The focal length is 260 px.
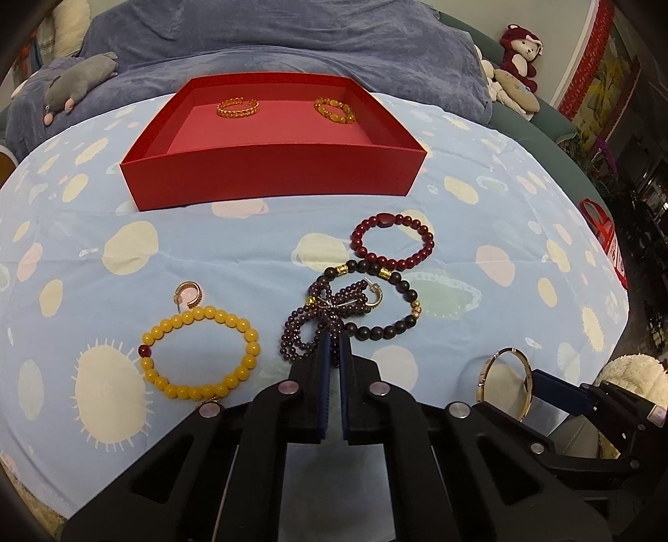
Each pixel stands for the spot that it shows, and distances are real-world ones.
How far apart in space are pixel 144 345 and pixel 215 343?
0.04 meters

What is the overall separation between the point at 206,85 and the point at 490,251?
0.41 meters

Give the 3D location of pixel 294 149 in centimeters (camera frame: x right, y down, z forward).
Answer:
(-2.8, -8.3, 16.1)

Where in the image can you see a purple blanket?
[292,42]

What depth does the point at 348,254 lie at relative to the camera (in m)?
0.18

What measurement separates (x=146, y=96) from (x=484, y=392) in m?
1.05

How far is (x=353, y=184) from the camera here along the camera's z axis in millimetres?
201

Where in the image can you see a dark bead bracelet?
[388,308]

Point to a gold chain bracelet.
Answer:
[236,106]

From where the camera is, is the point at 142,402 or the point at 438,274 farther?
the point at 438,274

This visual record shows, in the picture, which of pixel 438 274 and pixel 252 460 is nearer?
pixel 252 460

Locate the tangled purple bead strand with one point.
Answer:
(309, 329)

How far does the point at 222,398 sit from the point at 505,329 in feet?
0.65

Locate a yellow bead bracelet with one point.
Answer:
(201, 355)

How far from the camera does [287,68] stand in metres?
0.66

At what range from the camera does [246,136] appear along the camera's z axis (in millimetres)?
244

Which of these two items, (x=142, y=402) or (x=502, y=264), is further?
(x=502, y=264)

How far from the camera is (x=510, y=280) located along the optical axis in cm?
19.4

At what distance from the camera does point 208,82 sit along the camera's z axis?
0.26 meters

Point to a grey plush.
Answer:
(79, 86)

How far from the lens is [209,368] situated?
0.12 metres

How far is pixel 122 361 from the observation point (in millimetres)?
104

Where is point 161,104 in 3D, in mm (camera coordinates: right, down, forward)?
(-290, -279, 289)
